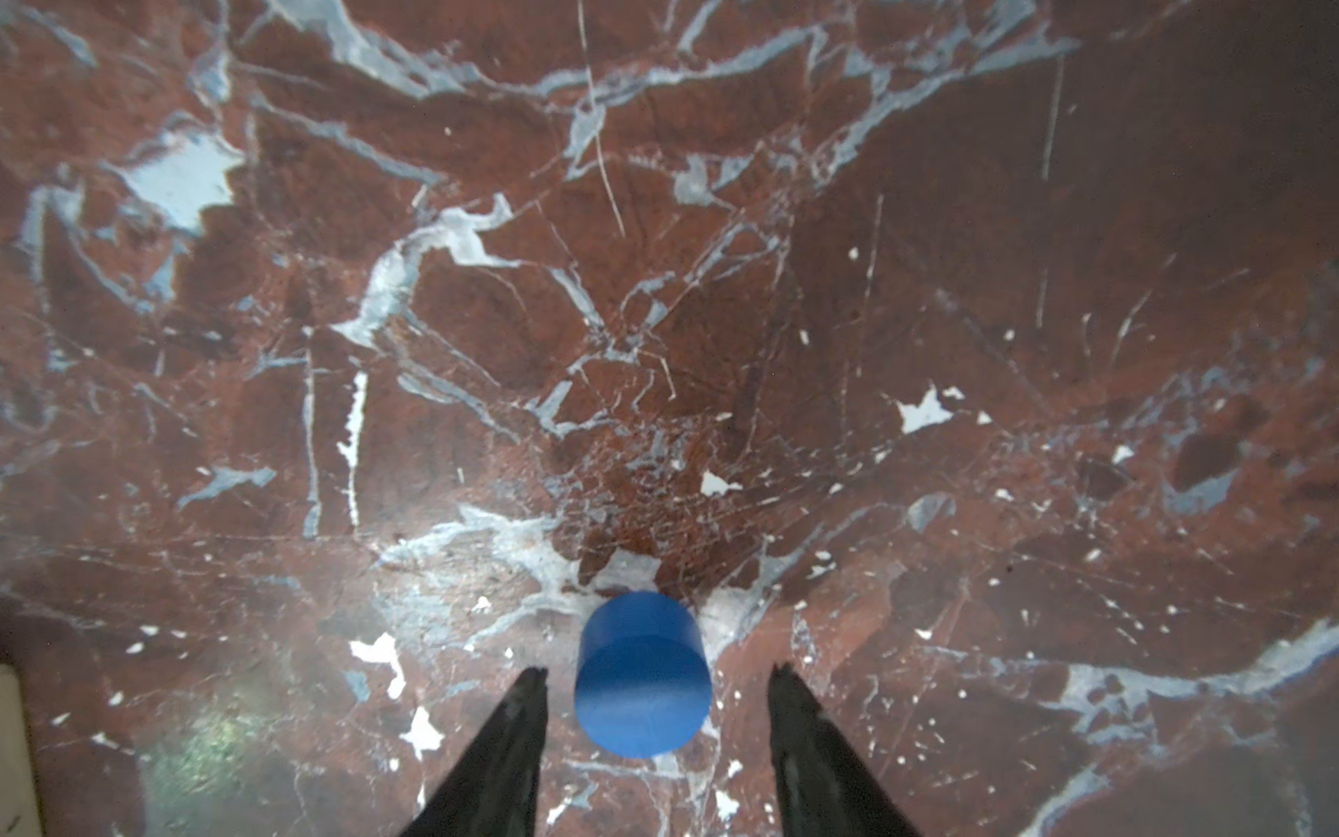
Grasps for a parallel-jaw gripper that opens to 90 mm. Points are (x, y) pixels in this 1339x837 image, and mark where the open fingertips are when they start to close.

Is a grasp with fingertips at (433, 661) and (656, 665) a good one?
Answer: No

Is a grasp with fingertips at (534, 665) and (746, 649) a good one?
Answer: Yes

